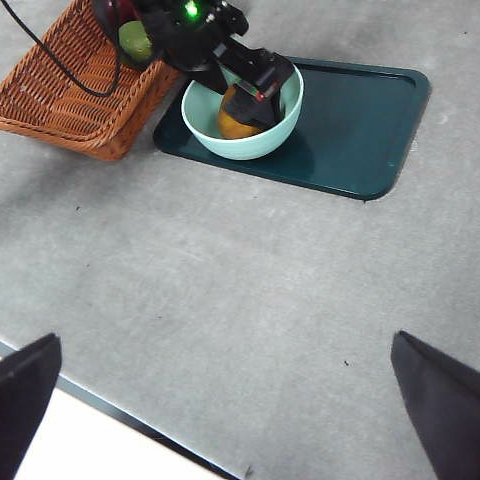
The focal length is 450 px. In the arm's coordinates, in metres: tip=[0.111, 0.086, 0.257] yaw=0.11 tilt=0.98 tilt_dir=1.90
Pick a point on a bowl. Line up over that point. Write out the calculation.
Bowl: pixel (201, 102)
Spot straight below the gripper: (326, 463)
Offset right in the picture ≈ -0.083 m
Offset up in the picture ≈ 0.329 m
Picture right, in the arm's axes = (cos(yaw), sin(yaw)) = (cos(0.11), sin(0.11)) = (0.994, 0.110)
Picture up, in the arm's axes = (-sin(yaw), cos(yaw)) = (-0.110, 0.994)
Move = offset right * picture right + offset up * picture up = -0.083 * (0.994, 0.110) + 0.329 * (-0.110, 0.994) = (-0.119, 0.318) m
Goal = tip + move = (0.111, 0.086) + (-0.119, 0.318) = (-0.008, 0.404) m
Length of the move = sqrt((-0.119)^2 + 0.318^2) = 0.340 m
Lined up before moving (within 0.02 m)? 0.340 >= 0.02, so no
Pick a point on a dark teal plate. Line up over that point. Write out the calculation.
Dark teal plate: pixel (345, 149)
Spot straight below the gripper: (326, 463)
Offset right in the picture ≈ 0.050 m
Offset up in the picture ≈ 0.274 m
Picture right, in the arm's axes = (cos(yaw), sin(yaw)) = (cos(0.11), sin(0.11)) = (0.994, 0.110)
Picture up, in the arm's axes = (-sin(yaw), cos(yaw)) = (-0.110, 0.994)
Move = offset right * picture right + offset up * picture up = 0.050 * (0.994, 0.110) + 0.274 * (-0.110, 0.994) = (0.020, 0.278) m
Goal = tip + move = (0.111, 0.086) + (0.020, 0.278) = (0.131, 0.364) m
Length of the move = sqrt(0.020^2 + 0.278^2) = 0.279 m
Lined up before moving (within 0.02 m)? 0.279 >= 0.02, so no
